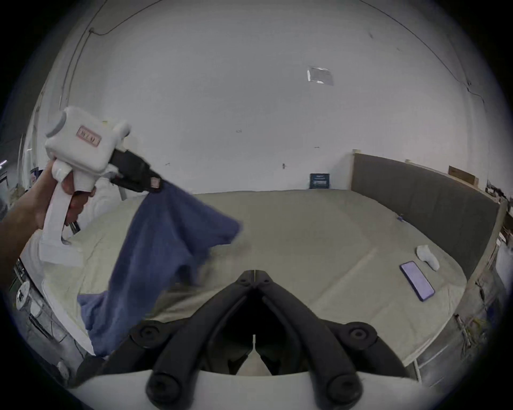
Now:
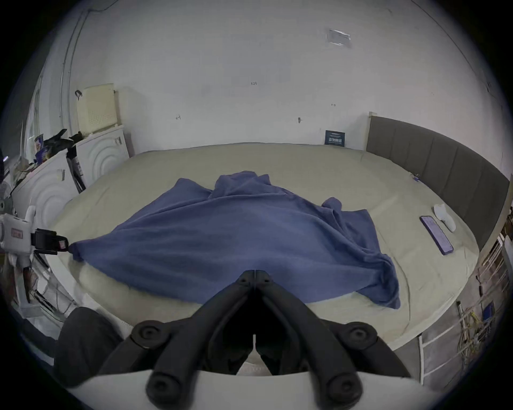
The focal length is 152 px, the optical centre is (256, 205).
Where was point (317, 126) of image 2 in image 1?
[302, 171]
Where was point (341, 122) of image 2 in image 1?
[325, 164]
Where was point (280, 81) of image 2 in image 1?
[264, 128]
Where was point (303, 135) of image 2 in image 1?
[288, 181]
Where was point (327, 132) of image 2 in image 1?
[311, 175]
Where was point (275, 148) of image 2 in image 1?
[260, 199]
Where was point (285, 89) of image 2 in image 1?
[268, 136]
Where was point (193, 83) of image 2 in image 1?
[181, 131]
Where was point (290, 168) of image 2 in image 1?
[271, 228]
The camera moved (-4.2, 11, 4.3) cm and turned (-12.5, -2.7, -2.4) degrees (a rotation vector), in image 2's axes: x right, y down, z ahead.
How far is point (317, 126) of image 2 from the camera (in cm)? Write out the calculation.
Same point in image 1: (302, 171)
Lens distortion: too large to triangulate
Estimated depth ≈ 101.8 cm
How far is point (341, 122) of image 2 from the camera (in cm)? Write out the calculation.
Same point in image 1: (325, 164)
Lens distortion: too large to triangulate
Estimated depth ≈ 97.0 cm
